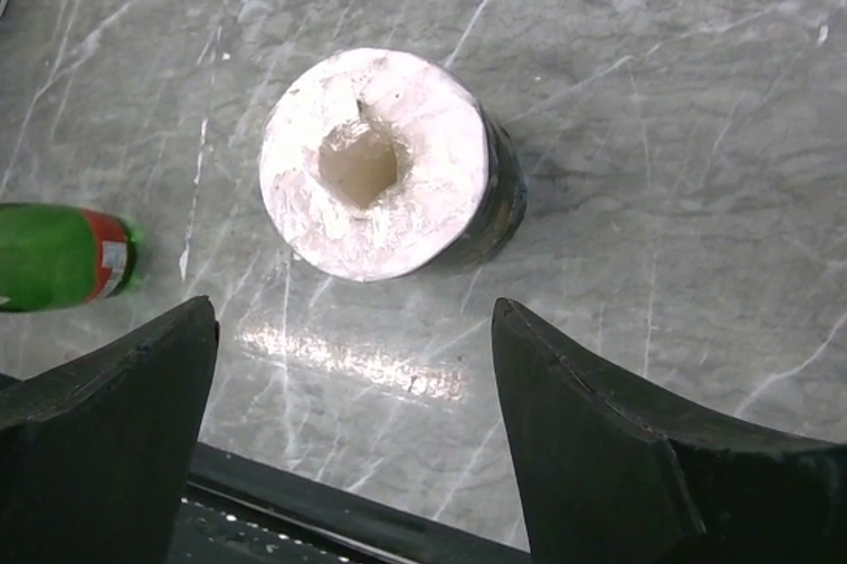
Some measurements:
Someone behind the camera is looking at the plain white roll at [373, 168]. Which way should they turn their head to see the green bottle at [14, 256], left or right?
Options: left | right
left
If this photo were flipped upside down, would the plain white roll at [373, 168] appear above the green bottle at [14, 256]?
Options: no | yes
no
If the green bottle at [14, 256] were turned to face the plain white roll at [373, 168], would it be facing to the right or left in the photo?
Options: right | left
right
